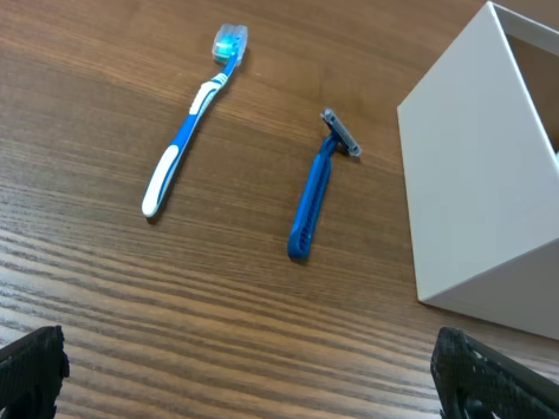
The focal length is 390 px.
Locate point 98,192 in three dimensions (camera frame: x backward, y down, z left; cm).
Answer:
(-20.7, -0.9, 10.1)

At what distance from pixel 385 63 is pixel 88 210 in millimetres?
316

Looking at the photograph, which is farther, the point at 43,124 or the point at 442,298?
the point at 442,298

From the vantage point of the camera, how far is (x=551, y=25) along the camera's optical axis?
598 mm

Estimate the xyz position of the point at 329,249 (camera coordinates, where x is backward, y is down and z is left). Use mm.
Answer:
(-244, 25, -30)

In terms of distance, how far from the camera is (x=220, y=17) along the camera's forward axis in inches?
13.09

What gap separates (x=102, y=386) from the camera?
0.532ft

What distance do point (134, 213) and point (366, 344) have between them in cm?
15.0

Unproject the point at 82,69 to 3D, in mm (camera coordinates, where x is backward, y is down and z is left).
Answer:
(-247, -95, 133)

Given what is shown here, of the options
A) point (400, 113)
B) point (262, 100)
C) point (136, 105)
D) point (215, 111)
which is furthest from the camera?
point (400, 113)

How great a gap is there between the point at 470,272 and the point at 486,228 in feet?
0.082

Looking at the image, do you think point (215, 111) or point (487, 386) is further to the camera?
point (215, 111)

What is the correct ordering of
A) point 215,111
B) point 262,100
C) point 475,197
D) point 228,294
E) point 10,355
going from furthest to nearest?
1. point 262,100
2. point 215,111
3. point 475,197
4. point 228,294
5. point 10,355

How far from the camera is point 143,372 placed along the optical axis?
17.1 centimetres

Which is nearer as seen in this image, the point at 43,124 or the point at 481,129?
the point at 43,124

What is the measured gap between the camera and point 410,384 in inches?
8.57

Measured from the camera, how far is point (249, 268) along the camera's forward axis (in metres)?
0.218

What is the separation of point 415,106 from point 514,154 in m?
0.124

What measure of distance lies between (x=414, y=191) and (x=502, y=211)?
8.6 centimetres

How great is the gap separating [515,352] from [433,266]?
0.263ft

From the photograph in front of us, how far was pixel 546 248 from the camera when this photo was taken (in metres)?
0.181

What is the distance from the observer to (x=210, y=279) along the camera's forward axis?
8.11 inches

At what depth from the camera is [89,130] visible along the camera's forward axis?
225mm
